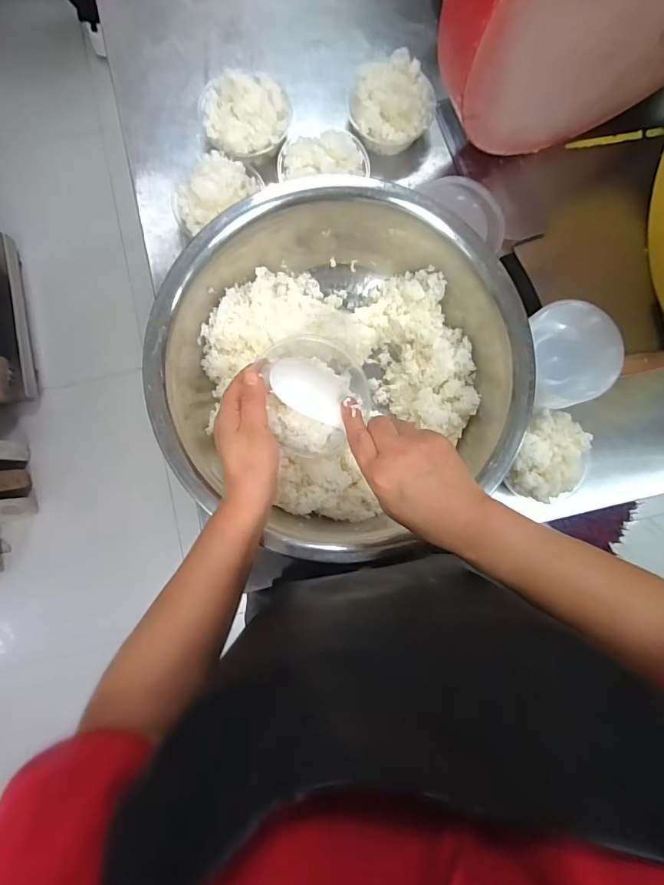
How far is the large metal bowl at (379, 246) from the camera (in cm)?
50.2
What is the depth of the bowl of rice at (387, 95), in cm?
56.6
